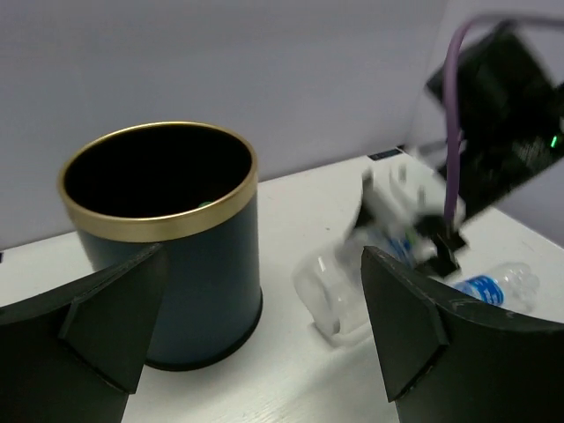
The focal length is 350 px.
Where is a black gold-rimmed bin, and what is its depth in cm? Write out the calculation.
Location: (173, 184)
Edges: (135, 127), (238, 347)
Span in pixels = sqrt((238 - 135)**2 + (347 - 127)**2) = 243 px
Real span ~ 33.9 cm
Depth = focal length * real span / span in pixels = 350 * 33.9 / 243 = 48.8 cm
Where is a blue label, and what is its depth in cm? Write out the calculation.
Location: (482, 288)
Edges: (465, 280), (503, 297)
Span in pixels = sqrt((503 - 465)**2 + (297 - 280)**2) = 42 px
Real span ~ 6.1 cm
Depth = focal length * real span / span in pixels = 350 * 6.1 / 42 = 50.8 cm
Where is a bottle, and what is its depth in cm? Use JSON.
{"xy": [514, 291], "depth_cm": 59.5}
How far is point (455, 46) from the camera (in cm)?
26.7
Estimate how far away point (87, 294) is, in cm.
9.0
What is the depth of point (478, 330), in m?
0.062
